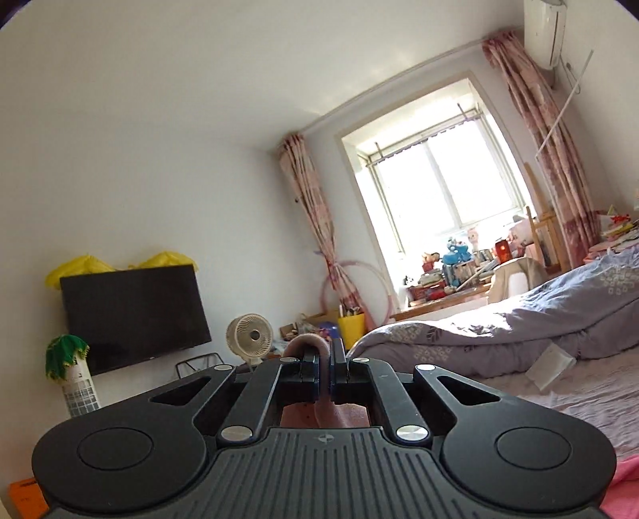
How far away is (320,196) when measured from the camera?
2751 millimetres

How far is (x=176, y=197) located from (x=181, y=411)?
216.7 centimetres

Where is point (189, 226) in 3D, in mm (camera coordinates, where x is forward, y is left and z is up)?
(1924, 956, 348)

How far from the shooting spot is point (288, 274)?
267.0cm

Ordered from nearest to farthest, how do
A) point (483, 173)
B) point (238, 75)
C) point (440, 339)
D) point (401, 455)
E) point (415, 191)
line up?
point (401, 455) < point (440, 339) < point (238, 75) < point (483, 173) < point (415, 191)

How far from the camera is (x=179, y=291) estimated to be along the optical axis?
1638mm

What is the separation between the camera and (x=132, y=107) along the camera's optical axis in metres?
1.552

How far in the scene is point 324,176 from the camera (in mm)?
2800

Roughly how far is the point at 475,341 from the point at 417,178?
2557 millimetres

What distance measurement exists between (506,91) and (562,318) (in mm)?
2118

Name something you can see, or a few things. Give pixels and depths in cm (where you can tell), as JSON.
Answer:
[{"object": "television", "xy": [135, 315], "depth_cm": 137.0}, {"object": "window", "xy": [443, 191]}, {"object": "pink cloth", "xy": [306, 341]}, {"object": "fan", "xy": [250, 335], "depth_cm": 159.4}]

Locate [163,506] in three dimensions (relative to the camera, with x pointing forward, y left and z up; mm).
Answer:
(33, 27, -39)

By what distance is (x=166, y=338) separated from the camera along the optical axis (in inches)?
58.90

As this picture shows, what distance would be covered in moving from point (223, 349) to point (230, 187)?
1.329 meters

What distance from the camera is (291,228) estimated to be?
288.4cm

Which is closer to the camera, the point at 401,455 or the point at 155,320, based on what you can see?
the point at 401,455

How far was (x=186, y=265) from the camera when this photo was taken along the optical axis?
1716 mm

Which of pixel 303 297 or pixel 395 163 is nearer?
pixel 303 297
